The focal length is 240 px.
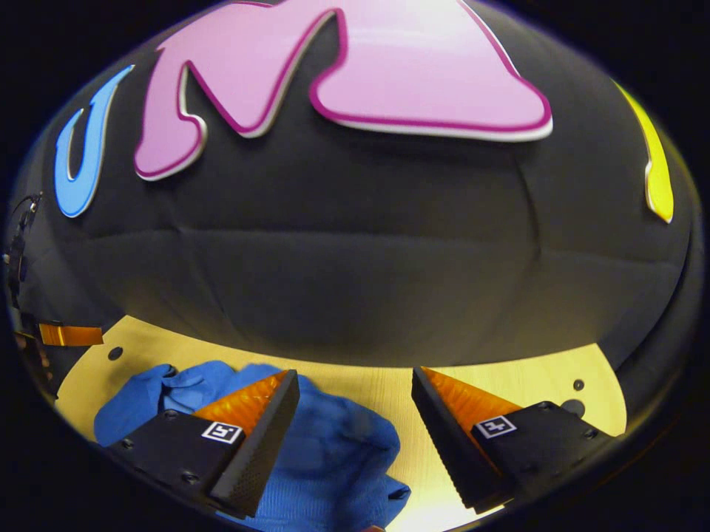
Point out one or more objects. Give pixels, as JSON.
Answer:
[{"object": "table", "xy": [541, 373]}]

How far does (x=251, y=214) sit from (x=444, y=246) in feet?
0.517

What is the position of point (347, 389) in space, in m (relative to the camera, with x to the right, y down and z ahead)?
(-0.009, 0.189, 0.279)

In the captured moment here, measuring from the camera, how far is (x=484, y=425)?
6.2cm

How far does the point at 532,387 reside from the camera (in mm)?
228

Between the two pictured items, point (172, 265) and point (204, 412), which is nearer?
point (204, 412)

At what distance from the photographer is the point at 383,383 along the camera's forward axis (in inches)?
11.27

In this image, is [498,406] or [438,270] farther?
[438,270]

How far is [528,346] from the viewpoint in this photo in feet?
0.840

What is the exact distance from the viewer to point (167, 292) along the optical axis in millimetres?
271

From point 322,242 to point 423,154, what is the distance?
0.353 feet

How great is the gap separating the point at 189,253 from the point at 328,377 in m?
0.259

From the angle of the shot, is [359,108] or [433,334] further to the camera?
[433,334]

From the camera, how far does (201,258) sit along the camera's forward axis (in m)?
0.217

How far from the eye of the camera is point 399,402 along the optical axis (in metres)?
0.254

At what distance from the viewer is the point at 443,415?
8.1cm

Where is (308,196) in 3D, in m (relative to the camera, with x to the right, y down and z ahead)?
(-0.034, -0.057, 0.163)

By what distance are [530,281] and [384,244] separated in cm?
15.3
